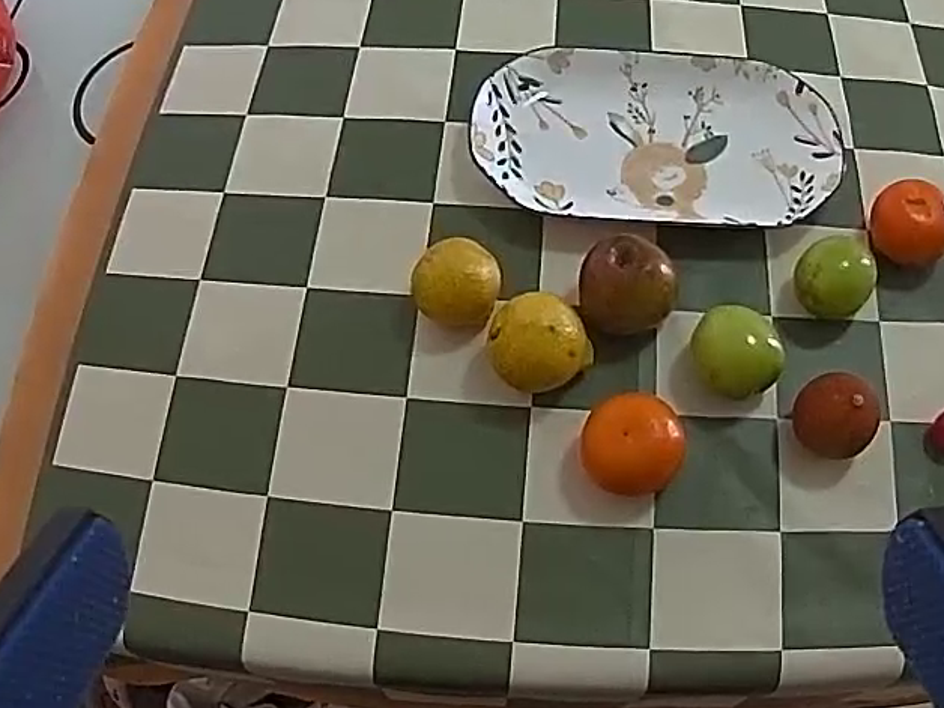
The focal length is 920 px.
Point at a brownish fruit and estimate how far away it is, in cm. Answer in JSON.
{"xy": [629, 277], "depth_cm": 55.4}
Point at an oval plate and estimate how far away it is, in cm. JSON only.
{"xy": [605, 136], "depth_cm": 66.9}
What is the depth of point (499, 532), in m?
0.527
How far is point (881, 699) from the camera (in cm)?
52.1
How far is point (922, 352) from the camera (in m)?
0.580
